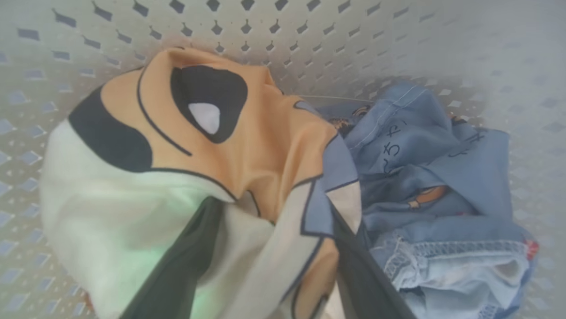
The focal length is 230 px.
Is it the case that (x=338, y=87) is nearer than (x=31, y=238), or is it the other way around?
(x=31, y=238)

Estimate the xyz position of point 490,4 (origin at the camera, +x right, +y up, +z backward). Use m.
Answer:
(0.092, 0.069, -0.105)

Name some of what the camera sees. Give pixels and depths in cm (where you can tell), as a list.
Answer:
- light blue garment [422,183]: 13.7 cm
- cream garment [111,215]

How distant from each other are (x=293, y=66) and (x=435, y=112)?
95mm

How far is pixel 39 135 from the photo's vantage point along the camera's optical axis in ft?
0.35

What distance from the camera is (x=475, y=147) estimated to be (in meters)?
0.14

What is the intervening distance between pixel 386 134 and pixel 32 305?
0.22 m

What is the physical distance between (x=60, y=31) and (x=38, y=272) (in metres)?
0.12

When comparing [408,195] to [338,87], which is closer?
[408,195]

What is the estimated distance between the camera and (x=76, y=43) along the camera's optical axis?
99 mm

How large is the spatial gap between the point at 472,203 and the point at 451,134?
0.04 m

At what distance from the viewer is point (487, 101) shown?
146 millimetres

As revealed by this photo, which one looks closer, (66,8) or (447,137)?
(66,8)

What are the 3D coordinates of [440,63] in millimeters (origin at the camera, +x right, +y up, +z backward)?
(98, 59, -150)

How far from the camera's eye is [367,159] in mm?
155

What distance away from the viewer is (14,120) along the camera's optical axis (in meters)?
0.09

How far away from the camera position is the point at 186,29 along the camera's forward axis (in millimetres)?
112

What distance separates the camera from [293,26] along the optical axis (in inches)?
4.83
